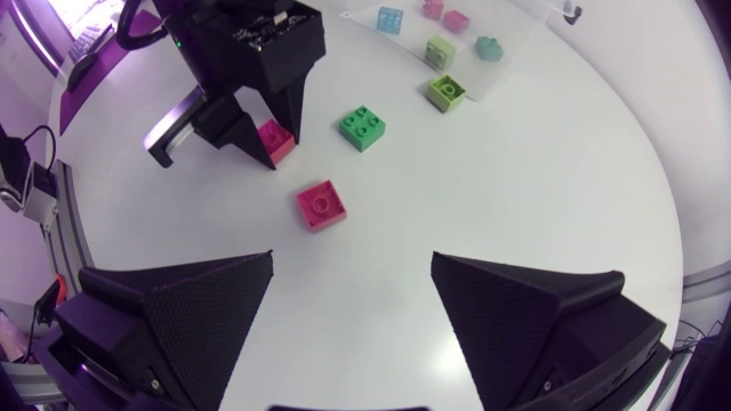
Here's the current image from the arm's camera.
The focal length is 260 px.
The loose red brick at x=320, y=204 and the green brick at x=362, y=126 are 8.3 centimetres apart.
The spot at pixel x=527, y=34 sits 15.3 centimetres from the camera.
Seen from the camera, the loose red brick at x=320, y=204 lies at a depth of 21.3 centimetres.
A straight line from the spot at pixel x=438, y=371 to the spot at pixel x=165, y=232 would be 29.5 centimetres long.
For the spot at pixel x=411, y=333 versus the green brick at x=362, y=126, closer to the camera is the spot at pixel x=411, y=333.
